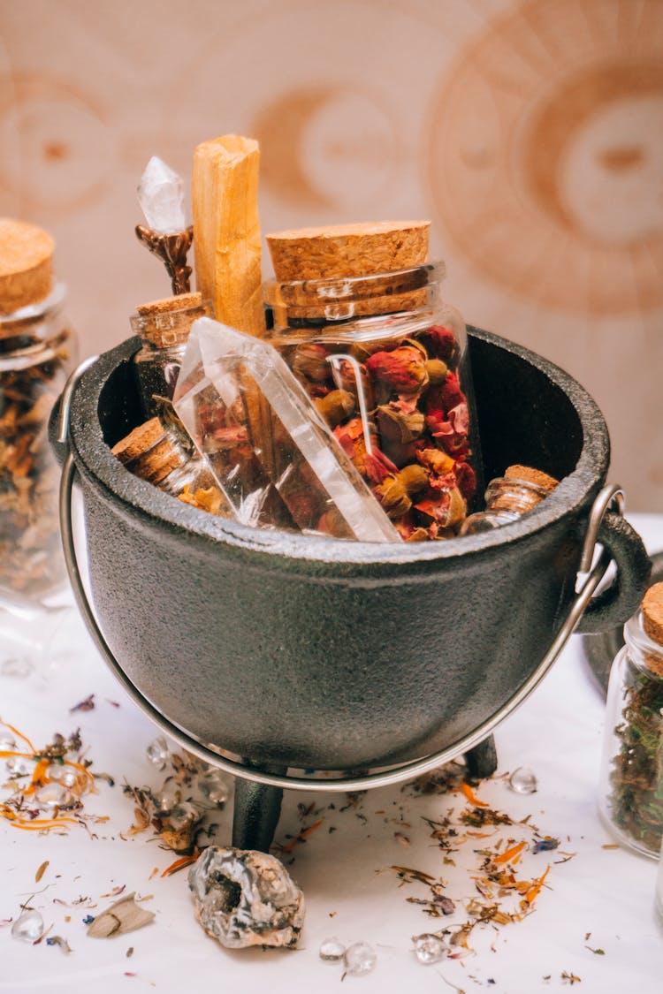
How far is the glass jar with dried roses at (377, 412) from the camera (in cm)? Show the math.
Endpoints: (404, 270), (406, 542)
True size ≈ 7.0 cm
Size in the image = sqrt((406 - 404)^2 + (542 - 270)^2) = 272 px
Focal length ≈ 1600 px
Distance from the camera = focal length * true size / size in the image = 1600 * 7.0 / 272 = 41.2 cm
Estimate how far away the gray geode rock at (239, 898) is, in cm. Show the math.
Endpoints: (191, 897), (303, 897)
True size ≈ 2.8 cm
Size in the image = 303 - 191 = 112 px
Distance from the camera = focal length * true size / size in the image = 1600 * 2.8 / 112 = 40.0 cm
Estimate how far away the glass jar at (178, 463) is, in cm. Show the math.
Endpoints: (155, 397), (223, 516)
True size ≈ 3.5 cm
Size in the image = sqrt((223 - 155)^2 + (516 - 397)^2) = 137 px
Distance from the camera = focal length * true size / size in the image = 1600 * 3.5 / 137 = 40.9 cm
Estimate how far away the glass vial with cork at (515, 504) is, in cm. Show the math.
Endpoints: (462, 535), (541, 471)
True size ≈ 2.6 cm
Size in the image = sqrt((541 - 462)^2 + (535 - 471)^2) = 102 px
Distance from the camera = focal length * true size / size in the image = 1600 * 2.6 / 102 = 40.8 cm
